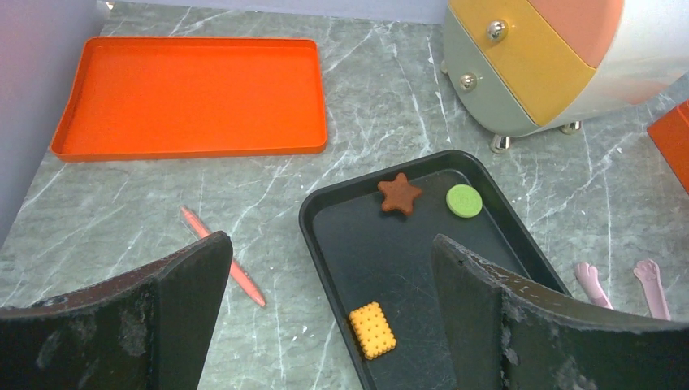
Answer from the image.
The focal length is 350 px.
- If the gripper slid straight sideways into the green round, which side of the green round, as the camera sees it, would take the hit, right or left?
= left
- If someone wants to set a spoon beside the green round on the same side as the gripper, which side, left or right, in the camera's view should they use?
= left
